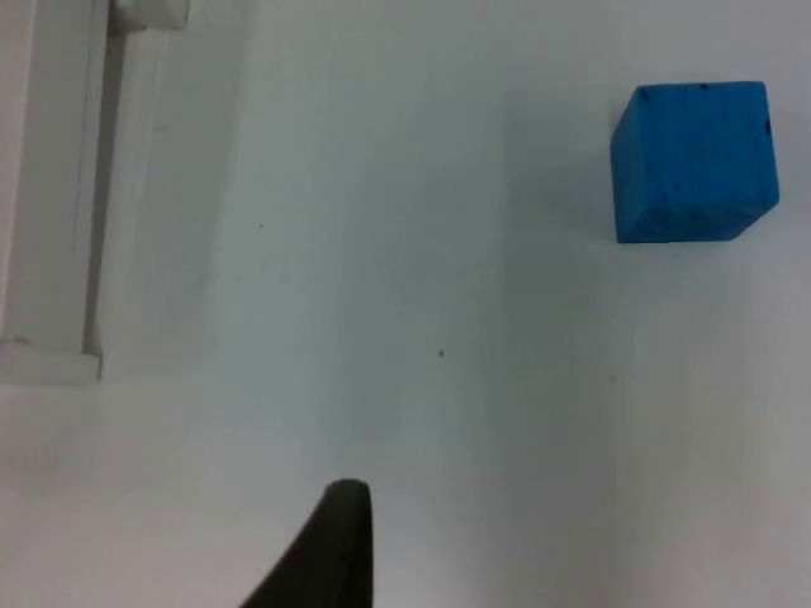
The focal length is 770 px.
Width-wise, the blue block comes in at 6.8 cm.
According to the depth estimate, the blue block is 29.2 cm from the camera.
